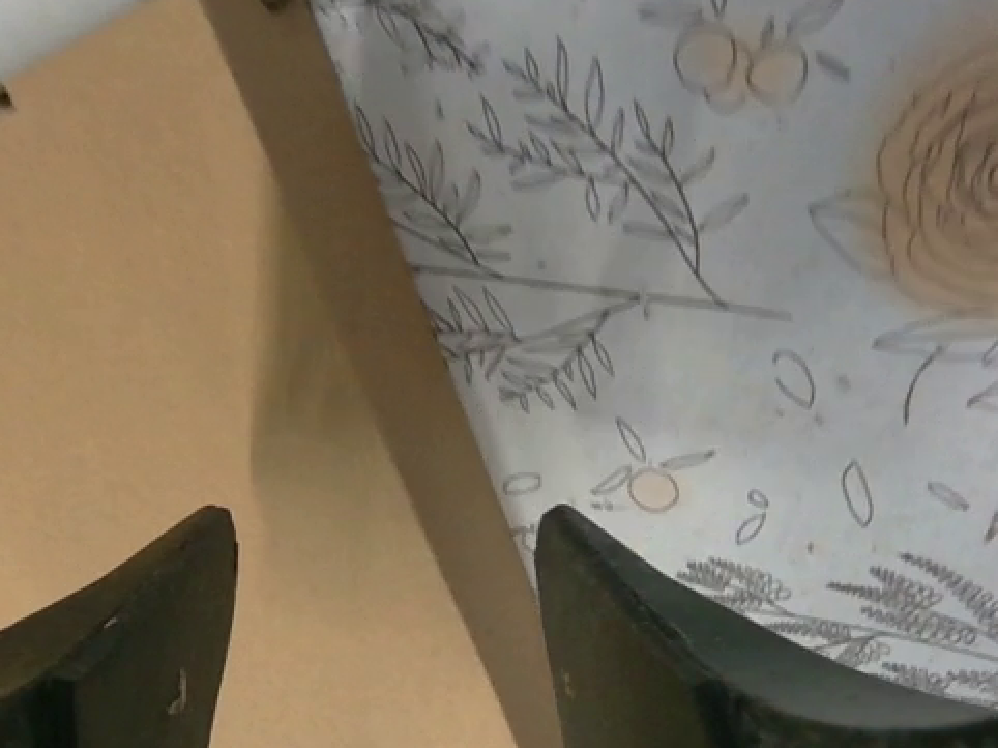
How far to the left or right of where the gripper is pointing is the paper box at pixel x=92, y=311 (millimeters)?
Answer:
Approximately 51 mm left.
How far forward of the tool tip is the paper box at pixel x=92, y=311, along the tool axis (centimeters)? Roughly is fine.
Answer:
That'd be 3 cm.
